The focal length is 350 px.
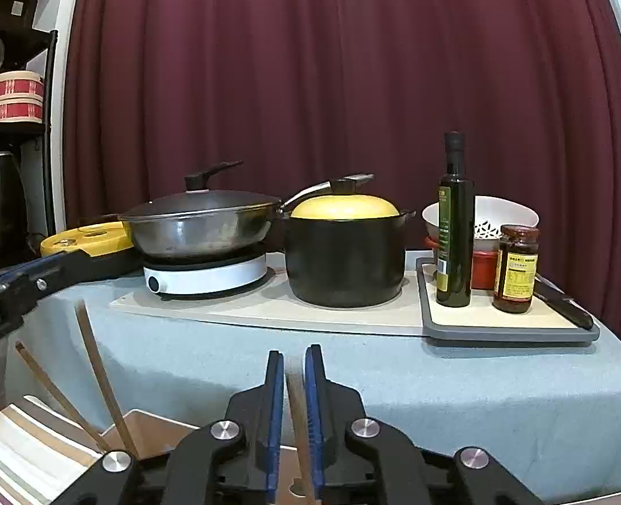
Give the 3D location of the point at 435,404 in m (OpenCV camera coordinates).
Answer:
(0.154, 0.181, 0.378)

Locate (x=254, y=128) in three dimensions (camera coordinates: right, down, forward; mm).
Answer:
(-157, -354, 952)

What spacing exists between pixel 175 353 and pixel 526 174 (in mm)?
878

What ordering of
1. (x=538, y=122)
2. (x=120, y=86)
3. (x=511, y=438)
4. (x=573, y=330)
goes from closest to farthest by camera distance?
1. (x=511, y=438)
2. (x=573, y=330)
3. (x=538, y=122)
4. (x=120, y=86)

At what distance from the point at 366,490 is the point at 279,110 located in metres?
0.969

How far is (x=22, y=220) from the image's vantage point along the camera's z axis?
2.632ft

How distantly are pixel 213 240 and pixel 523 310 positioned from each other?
1.712 ft

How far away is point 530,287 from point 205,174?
24.43 inches

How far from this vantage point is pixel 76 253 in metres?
0.170

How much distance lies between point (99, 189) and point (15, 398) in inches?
29.43

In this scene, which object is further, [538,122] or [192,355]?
[538,122]

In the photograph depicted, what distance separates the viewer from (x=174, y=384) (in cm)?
47.8

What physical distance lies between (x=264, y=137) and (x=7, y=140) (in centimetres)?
84.8

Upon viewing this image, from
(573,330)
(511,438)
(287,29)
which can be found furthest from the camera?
(287,29)

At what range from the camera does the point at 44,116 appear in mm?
832

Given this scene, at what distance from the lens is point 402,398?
394 mm

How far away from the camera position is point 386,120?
82.9 centimetres

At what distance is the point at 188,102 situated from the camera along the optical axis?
957mm

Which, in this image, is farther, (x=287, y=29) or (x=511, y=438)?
(x=287, y=29)

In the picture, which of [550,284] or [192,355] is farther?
[550,284]

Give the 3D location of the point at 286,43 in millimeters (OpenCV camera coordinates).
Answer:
(-62, -591, 869)

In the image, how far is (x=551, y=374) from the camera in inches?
14.41

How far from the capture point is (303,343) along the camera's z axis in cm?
49.6
